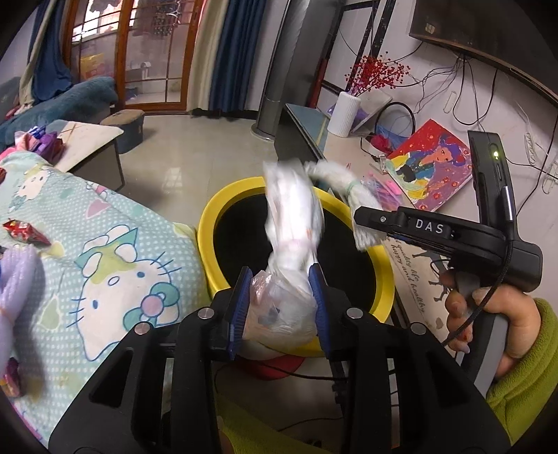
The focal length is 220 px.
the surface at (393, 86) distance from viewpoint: 0.63 metres
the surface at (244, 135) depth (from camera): 1.63 metres
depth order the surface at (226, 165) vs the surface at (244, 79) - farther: the surface at (244, 79)
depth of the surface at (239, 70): 1.47 metres
